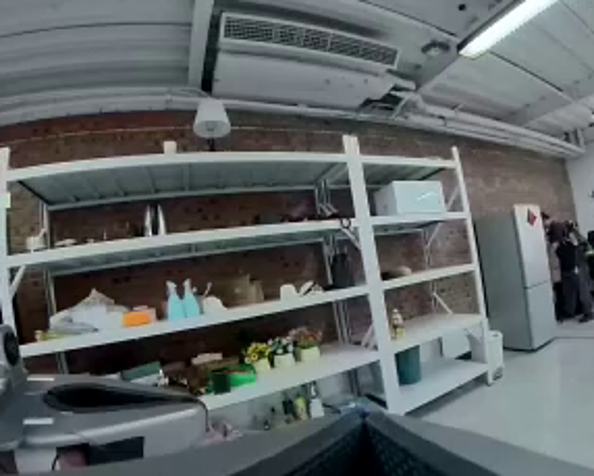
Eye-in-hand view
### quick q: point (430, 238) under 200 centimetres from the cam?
Nope

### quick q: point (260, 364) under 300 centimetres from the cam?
Yep

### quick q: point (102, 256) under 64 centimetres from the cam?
Nope

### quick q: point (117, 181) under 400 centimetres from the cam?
Yep

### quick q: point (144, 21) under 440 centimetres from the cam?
Yep

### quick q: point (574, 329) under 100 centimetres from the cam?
Nope

